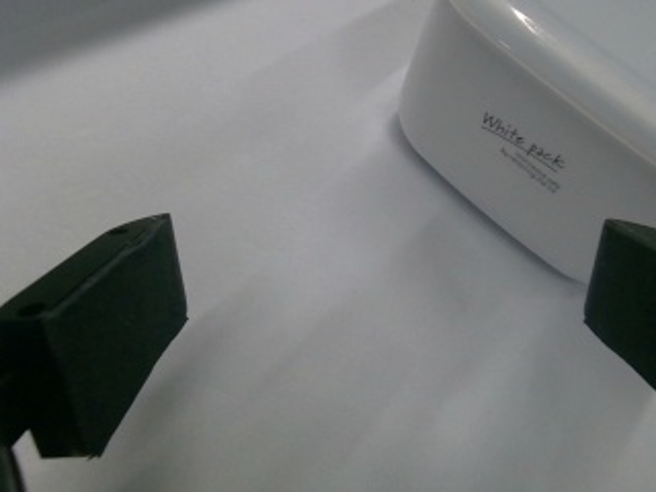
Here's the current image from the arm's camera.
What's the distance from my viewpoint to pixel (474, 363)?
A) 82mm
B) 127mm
B) 127mm
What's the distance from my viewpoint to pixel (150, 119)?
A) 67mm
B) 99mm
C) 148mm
C) 148mm
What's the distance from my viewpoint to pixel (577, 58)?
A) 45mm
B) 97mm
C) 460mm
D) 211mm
B) 97mm
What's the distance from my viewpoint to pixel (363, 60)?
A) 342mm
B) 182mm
B) 182mm
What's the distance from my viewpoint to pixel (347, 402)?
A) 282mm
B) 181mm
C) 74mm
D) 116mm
D) 116mm
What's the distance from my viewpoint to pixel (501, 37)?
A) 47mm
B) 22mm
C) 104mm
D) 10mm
C) 104mm
